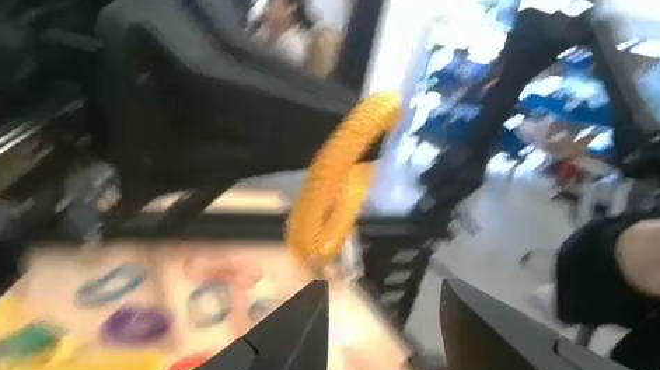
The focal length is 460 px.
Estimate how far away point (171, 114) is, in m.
0.126
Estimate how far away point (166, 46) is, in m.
0.113
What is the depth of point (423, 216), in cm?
81.9
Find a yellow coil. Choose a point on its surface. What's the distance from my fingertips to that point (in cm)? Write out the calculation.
Where the fingertips would meet: at (391, 299), depth ≈ 11.0 cm
Yellow coil: at (338, 180), depth ≈ 13.0 cm
Ahead = object depth - fingertip depth = 13.0 - 11.0 = 2.0 cm
Right of the fingertips ≈ -1.3 cm
Down from the fingertips ≈ -3.0 cm
Distance = sqrt(ahead^2 + right^2 + down^2) = sqrt(2.0^2 + (-1.3)^2 + (-3.0)^2) = 3.8 cm
